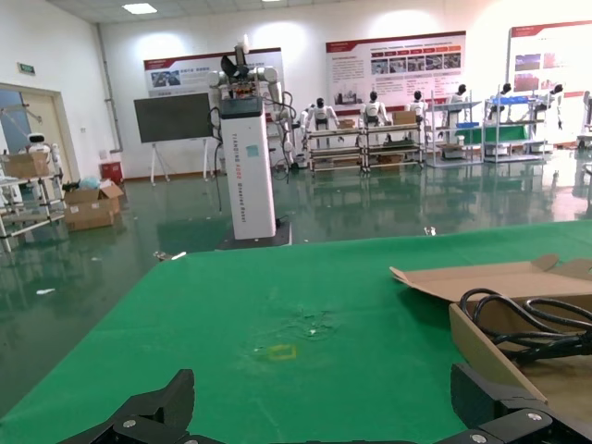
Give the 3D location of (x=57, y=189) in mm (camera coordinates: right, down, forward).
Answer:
(-3182, -419, 4855)

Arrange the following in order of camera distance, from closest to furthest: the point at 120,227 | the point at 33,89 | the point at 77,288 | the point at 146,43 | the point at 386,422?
1. the point at 386,422
2. the point at 77,288
3. the point at 120,227
4. the point at 33,89
5. the point at 146,43

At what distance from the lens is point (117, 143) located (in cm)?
682.8

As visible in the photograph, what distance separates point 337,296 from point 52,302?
2583mm

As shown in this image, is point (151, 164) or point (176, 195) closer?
point (176, 195)

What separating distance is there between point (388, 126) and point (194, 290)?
18.077 feet

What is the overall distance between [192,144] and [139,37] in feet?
6.85

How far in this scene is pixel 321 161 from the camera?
594.2 centimetres

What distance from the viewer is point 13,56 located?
497.0 cm

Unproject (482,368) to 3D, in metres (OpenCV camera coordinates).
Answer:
(0.216, 0.170, 0.411)

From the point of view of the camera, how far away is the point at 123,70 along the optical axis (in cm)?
652.0

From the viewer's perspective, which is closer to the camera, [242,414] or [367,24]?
[242,414]

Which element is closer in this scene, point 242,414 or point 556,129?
point 242,414

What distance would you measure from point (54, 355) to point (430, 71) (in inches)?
259.56

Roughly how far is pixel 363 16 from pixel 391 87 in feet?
4.20

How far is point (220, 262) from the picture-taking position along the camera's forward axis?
0.86 meters

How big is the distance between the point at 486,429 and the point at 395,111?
6.86 meters

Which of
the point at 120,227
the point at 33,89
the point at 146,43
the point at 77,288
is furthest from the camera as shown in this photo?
the point at 146,43

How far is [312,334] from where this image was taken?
1.815 ft

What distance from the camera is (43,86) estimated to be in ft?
17.73

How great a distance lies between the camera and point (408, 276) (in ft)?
2.35

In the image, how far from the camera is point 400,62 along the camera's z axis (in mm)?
6279

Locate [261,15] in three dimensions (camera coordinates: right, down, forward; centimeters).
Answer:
(-55.4, -353.0, 620.7)
